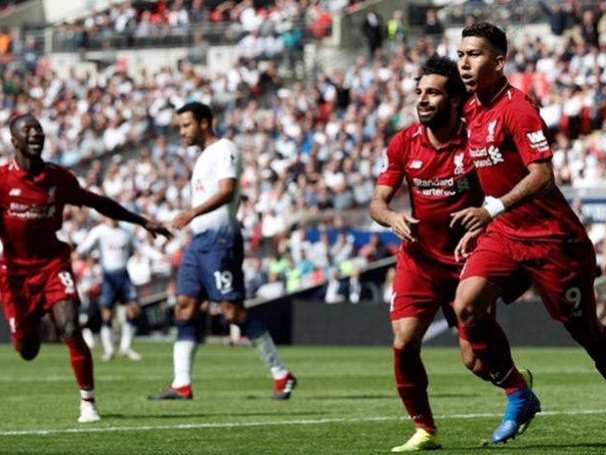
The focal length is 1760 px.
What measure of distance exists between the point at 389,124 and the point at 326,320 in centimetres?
739

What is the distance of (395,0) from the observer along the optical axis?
4605 centimetres

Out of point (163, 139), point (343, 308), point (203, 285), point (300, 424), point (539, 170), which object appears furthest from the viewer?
point (163, 139)

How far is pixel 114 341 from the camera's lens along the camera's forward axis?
3251cm

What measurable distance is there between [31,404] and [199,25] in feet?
115

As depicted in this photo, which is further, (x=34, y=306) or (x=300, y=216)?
(x=300, y=216)

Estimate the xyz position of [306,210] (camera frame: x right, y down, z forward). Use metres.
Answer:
(0.07, -0.33, 35.50)

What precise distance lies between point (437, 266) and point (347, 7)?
117 feet

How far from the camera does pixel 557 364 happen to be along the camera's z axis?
22.1m

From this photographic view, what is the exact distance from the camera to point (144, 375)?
2046 centimetres

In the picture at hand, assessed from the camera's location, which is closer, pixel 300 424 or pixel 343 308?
pixel 300 424

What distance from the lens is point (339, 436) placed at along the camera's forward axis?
11.6m

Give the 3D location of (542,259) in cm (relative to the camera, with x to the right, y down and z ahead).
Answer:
(137, 18, 1010)

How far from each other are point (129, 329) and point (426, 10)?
2034cm

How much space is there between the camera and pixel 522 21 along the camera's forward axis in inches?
1597

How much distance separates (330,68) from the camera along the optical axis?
44.5 metres

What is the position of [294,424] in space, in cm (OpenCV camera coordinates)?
(-6, 141, 1269)

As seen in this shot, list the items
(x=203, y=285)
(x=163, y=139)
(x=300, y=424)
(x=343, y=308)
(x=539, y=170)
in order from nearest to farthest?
(x=539, y=170) → (x=300, y=424) → (x=203, y=285) → (x=343, y=308) → (x=163, y=139)

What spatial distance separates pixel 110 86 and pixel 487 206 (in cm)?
3870

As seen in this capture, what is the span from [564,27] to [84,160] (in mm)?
12733

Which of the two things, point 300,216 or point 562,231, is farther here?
point 300,216

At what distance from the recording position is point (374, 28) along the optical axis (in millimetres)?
43513

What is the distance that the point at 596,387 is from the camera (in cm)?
1691
